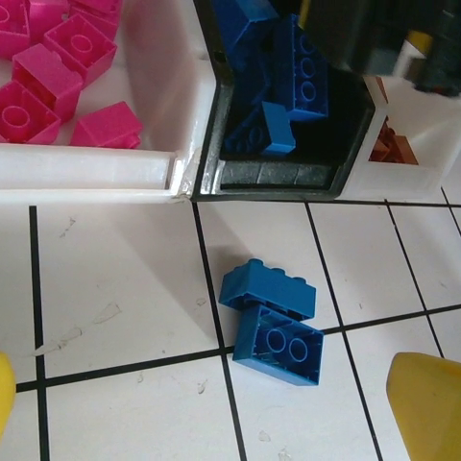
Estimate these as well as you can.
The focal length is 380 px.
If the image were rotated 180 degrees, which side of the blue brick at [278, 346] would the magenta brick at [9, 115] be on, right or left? Right
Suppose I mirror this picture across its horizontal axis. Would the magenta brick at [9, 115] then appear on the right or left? Left
